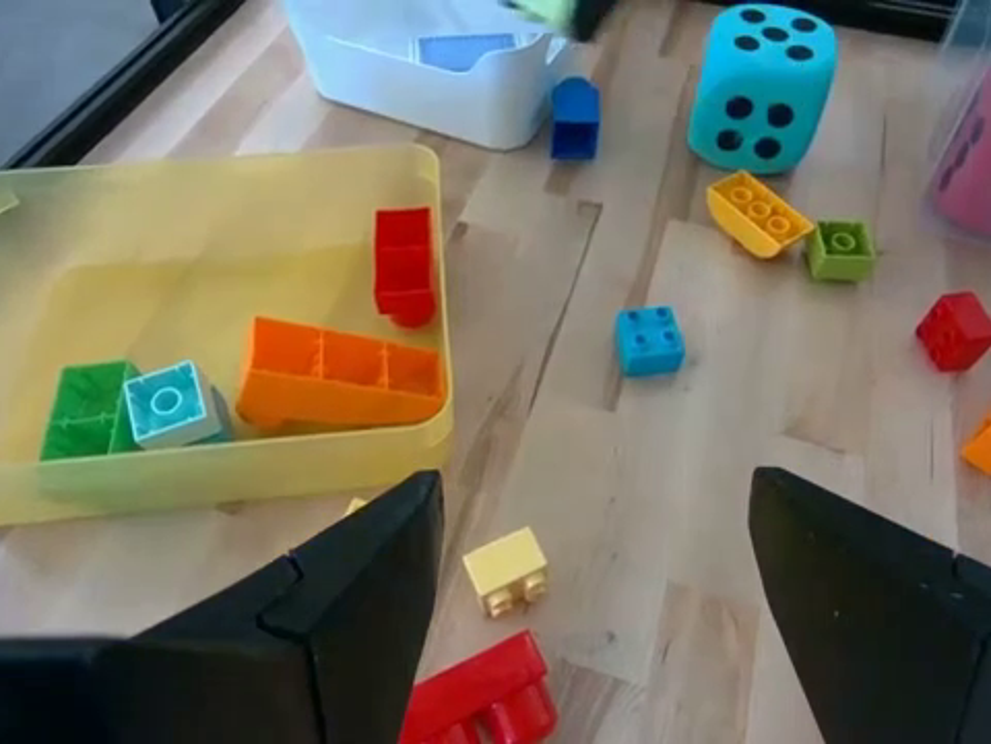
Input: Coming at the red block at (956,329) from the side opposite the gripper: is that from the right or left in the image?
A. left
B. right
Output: B.
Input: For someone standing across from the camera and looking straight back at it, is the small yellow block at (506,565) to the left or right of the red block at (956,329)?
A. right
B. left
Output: A.
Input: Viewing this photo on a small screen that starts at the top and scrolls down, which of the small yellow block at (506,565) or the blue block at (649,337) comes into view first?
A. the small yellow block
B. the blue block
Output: B.
